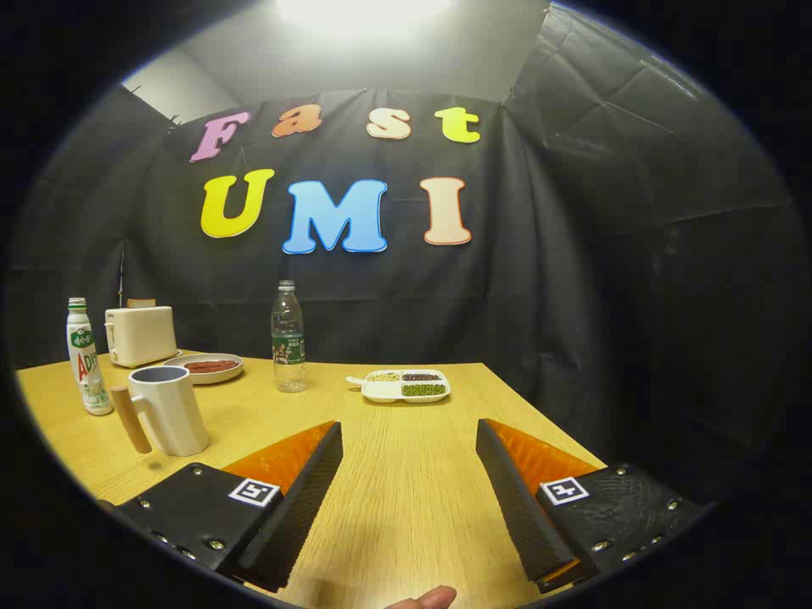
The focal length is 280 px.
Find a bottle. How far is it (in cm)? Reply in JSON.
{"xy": [288, 337], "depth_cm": 46.3}
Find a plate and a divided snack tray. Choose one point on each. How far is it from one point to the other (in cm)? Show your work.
Plate: pixel (201, 377), depth ≈ 40.9 cm
Divided snack tray: pixel (382, 392), depth ≈ 42.5 cm
Offset in the image plane ≈ 36.2 cm
Depth offset = 42.5 − 40.9 = 1.6 cm
Total distance = √(offset in the image plane² + depth offset²) = √(36.2² + 1.6²) = 36.2 cm
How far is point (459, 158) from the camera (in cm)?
88.4
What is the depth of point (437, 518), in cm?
15.8
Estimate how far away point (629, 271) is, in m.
0.61
